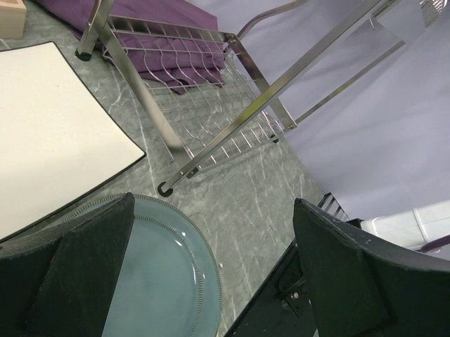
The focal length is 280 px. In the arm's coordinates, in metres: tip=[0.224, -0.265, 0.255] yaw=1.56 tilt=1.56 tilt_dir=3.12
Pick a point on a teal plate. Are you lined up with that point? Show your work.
Teal plate: pixel (167, 294)
Spot straight below the gripper: (83, 292)
Error right in the image ≈ 0.095 m
Error up in the image ≈ 0.012 m
Image right, in the arm's axes = (cos(yaw), sin(yaw)) = (cos(1.56), sin(1.56)) = (0.011, 1.000)
Image up, in the arm's axes = (-sin(yaw), cos(yaw)) = (-1.000, 0.011)
Move = error right × image right + error up × image up = 0.095 × (0.011, 1.000) + 0.012 × (-1.000, 0.011) = (-0.011, 0.095) m
Goal = tip + move = (0.224, -0.265) + (-0.011, 0.095) = (0.213, -0.170) m
Length of the move = √((-0.011)² + 0.095²) = 0.096 m
Lined up (within 0.02 m)? 0.096 ≥ 0.02, so no
